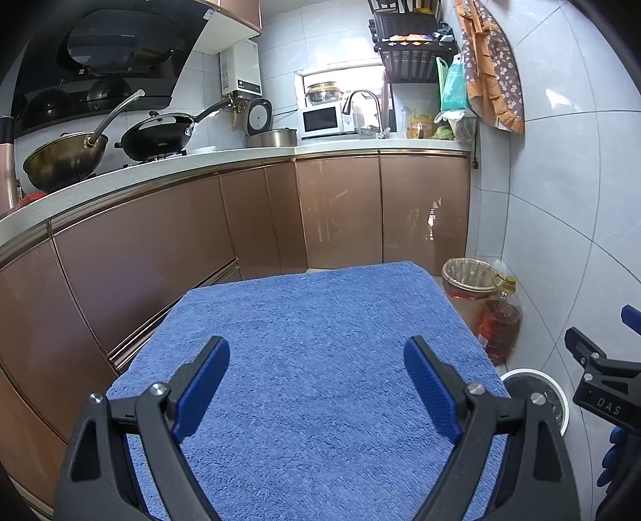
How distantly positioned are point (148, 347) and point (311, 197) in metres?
1.079

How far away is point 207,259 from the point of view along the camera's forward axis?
0.709 meters

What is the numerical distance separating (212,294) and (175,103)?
117.8cm

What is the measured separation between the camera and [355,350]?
33.9 cm

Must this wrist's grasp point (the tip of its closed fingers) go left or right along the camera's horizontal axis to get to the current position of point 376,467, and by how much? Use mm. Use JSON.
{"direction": "right", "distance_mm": 57}

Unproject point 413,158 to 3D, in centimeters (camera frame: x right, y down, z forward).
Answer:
(44.6, -51.4, 100.5)

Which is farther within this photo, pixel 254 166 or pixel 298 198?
pixel 298 198

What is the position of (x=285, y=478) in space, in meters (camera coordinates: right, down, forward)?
(-0.033, 0.206, 0.175)

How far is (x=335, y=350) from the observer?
34.3 centimetres

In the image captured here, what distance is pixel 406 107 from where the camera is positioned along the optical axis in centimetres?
129.6

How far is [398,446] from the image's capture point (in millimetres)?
196

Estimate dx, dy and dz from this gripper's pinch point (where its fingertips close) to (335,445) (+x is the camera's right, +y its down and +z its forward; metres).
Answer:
(0.019, 0.149, 0.078)

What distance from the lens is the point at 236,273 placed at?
33.45 inches

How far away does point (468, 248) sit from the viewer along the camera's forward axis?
106.0 centimetres

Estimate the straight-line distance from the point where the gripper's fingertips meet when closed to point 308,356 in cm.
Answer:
22.9

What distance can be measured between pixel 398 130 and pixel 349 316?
1.483 meters

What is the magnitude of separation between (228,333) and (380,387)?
0.270 m

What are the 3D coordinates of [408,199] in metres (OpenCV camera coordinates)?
(0.439, -0.336, 1.102)

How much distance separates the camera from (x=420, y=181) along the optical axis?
104.2 cm

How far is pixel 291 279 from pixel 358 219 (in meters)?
0.786

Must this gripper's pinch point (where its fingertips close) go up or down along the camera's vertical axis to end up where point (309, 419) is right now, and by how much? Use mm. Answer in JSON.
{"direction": "down", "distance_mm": 136}

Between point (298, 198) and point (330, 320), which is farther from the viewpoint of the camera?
point (298, 198)

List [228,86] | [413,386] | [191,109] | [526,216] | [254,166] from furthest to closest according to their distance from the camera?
1. [228,86]
2. [191,109]
3. [254,166]
4. [526,216]
5. [413,386]

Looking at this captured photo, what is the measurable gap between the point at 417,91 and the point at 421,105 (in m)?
0.105

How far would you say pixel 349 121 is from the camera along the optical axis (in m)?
1.434

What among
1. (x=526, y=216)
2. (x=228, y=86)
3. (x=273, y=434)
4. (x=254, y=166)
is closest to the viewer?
(x=273, y=434)

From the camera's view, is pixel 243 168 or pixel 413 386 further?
pixel 243 168
